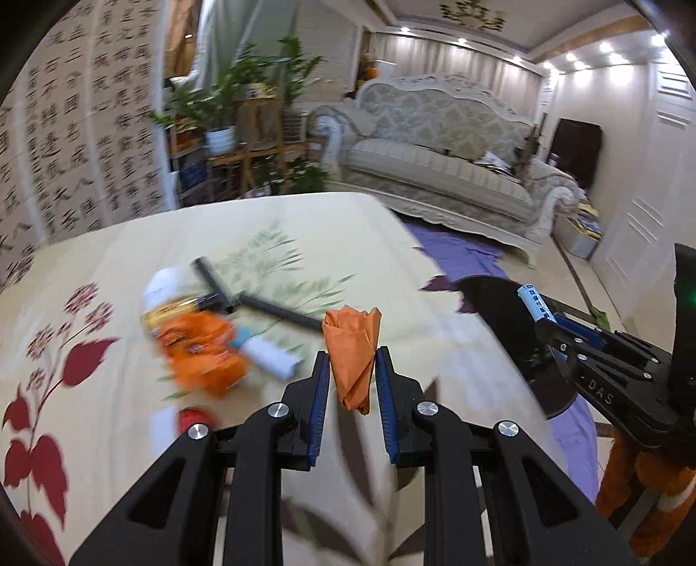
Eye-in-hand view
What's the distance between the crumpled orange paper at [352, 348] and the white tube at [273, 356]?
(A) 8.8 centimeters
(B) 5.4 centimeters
(A) 8.8 centimeters

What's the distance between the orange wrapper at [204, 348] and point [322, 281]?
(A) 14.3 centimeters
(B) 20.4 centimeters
(A) 14.3 centimeters

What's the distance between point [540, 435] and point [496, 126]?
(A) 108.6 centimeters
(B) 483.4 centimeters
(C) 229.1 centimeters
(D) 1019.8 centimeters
(C) 229.1 centimeters

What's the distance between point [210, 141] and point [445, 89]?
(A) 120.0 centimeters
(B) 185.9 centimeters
(B) 185.9 centimeters

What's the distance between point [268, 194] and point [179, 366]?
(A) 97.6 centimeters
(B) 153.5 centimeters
(B) 153.5 centimeters

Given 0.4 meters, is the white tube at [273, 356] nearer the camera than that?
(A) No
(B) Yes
(B) Yes

